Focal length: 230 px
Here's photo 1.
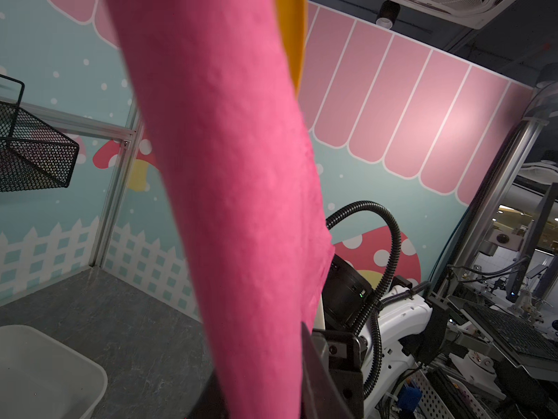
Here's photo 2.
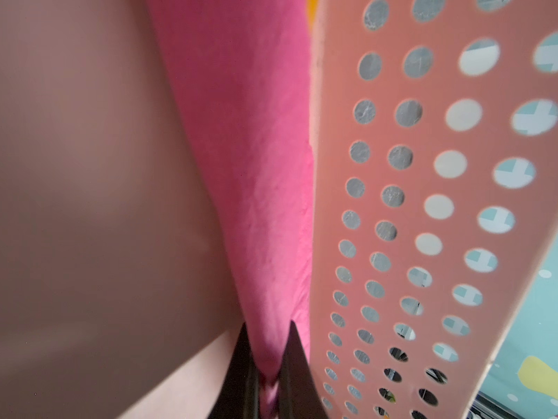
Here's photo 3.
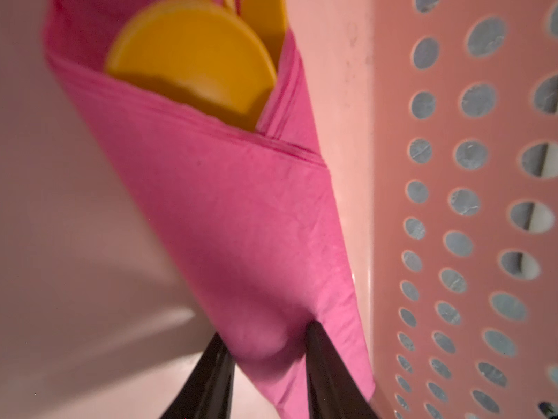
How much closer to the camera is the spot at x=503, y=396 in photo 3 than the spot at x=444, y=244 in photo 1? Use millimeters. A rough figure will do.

588 mm

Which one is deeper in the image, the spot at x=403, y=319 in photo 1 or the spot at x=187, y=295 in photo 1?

the spot at x=187, y=295 in photo 1

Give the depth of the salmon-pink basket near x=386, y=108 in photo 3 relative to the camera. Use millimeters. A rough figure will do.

92 mm

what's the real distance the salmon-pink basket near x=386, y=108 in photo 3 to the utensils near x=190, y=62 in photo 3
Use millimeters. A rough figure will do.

75 mm

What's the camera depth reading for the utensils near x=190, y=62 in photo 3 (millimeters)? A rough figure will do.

49 mm

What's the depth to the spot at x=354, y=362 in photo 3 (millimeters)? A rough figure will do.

111 mm

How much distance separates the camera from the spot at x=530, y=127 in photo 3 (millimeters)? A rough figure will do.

64 mm

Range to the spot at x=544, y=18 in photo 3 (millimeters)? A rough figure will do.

56 mm

